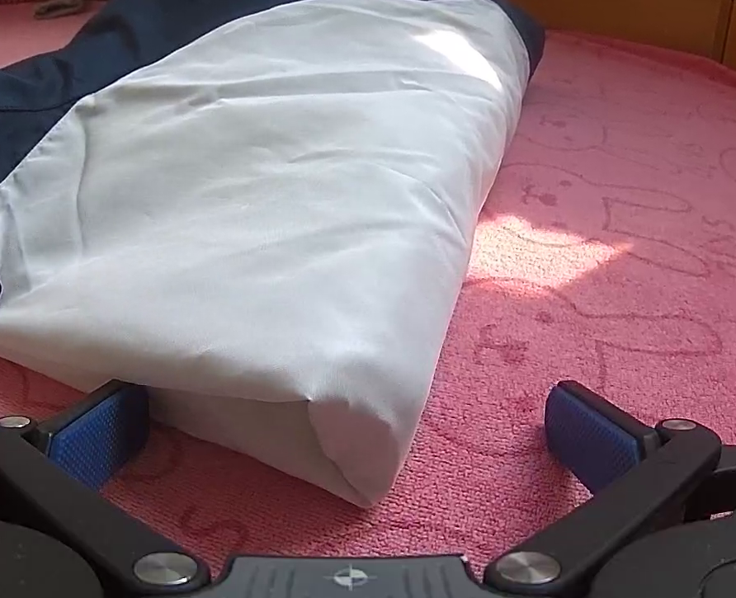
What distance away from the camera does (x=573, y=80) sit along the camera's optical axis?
0.419 m

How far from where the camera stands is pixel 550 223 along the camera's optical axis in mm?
244

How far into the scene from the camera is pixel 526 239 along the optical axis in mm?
233

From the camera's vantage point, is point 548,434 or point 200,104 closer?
point 548,434

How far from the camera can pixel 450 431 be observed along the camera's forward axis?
15.6 centimetres

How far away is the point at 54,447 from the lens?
0.089 m

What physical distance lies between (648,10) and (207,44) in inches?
17.37

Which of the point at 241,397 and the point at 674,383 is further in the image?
the point at 674,383

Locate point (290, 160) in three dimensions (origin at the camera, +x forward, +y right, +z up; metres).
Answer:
(0.181, -0.023, 0.041)

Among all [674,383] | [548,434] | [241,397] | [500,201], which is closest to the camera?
[241,397]

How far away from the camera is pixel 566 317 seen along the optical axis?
0.195 metres

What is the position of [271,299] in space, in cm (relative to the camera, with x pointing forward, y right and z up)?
(13.5, -2.1, 0.0)

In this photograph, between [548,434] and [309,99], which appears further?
[309,99]

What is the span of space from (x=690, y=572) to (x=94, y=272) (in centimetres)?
15.6

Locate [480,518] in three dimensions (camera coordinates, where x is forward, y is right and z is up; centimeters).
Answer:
(13.5, 2.6, -5.1)

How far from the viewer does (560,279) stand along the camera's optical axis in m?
0.212

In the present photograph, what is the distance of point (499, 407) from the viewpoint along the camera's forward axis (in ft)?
0.534

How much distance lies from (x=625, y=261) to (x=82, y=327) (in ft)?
0.620

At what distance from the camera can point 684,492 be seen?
75 millimetres

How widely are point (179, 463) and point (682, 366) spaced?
149 mm

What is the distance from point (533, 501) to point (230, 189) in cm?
11.9

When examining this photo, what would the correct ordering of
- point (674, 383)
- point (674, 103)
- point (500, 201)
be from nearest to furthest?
point (674, 383), point (500, 201), point (674, 103)

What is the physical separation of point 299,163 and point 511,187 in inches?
4.87
